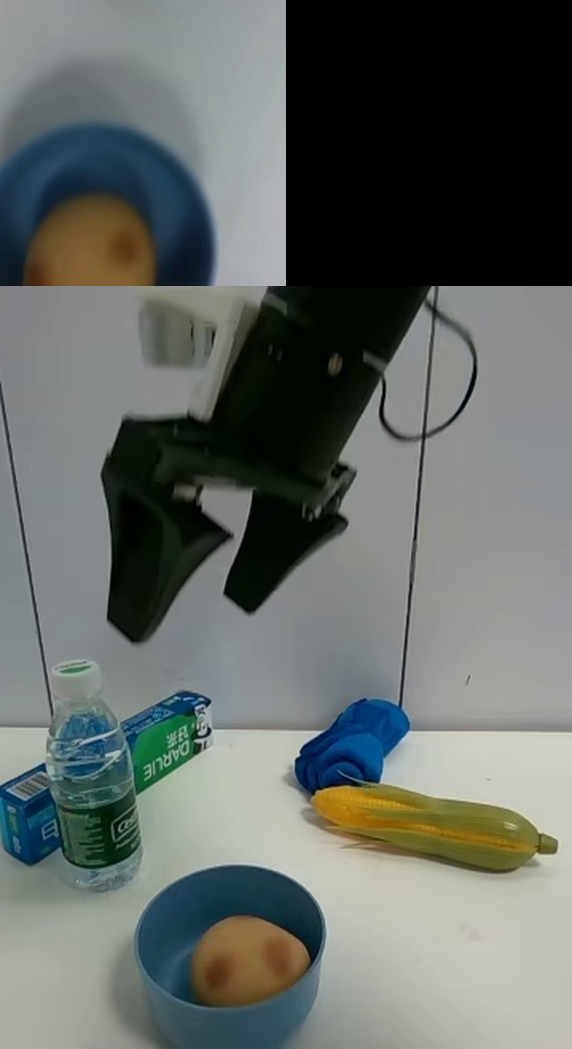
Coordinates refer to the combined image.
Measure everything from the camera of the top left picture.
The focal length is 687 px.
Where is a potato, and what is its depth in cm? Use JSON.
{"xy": [90, 267], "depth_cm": 31.8}
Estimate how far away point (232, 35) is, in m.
0.38
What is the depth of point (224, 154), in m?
0.38
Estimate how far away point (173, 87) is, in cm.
38.2
